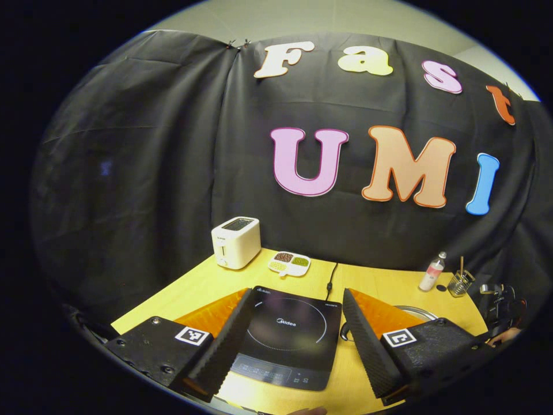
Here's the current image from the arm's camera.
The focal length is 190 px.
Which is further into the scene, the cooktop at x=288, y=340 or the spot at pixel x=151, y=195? The spot at pixel x=151, y=195
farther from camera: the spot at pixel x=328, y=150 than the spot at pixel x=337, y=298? Yes
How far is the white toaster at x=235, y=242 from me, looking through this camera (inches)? About 24.2 inches
